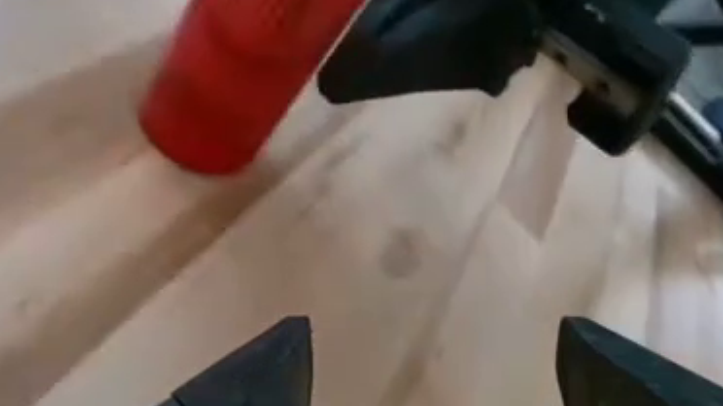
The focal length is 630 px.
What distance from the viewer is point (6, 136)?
224mm

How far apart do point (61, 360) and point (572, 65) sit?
207mm

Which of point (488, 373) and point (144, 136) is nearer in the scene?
point (144, 136)

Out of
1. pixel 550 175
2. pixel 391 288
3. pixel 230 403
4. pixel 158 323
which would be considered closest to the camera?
pixel 230 403

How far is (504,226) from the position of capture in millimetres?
369

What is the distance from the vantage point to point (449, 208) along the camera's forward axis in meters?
0.347

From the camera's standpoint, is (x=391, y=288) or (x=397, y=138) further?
(x=397, y=138)

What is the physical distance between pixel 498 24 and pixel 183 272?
5.88 inches

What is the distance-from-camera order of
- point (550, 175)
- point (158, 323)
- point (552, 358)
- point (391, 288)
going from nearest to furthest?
1. point (158, 323)
2. point (391, 288)
3. point (552, 358)
4. point (550, 175)

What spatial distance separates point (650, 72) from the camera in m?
0.217

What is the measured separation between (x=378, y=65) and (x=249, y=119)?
2.10 inches

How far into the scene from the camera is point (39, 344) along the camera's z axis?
18.9 centimetres

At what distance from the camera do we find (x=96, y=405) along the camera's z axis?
0.187 metres

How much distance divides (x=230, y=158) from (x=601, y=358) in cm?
19.9

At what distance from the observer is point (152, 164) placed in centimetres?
25.2

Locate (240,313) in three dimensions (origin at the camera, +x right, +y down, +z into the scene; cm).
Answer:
(-4.5, 4.1, 23.3)

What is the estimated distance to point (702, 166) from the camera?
62.0cm

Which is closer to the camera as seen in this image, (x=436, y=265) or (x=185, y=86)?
(x=185, y=86)

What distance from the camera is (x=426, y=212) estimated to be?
334 mm

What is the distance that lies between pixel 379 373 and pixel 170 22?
192 mm

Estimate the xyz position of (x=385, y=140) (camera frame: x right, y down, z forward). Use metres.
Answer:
(0.014, -0.034, 0.351)

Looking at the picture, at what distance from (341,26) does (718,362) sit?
1.193ft

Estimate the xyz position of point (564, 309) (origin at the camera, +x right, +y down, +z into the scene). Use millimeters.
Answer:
(116, 61, 353)
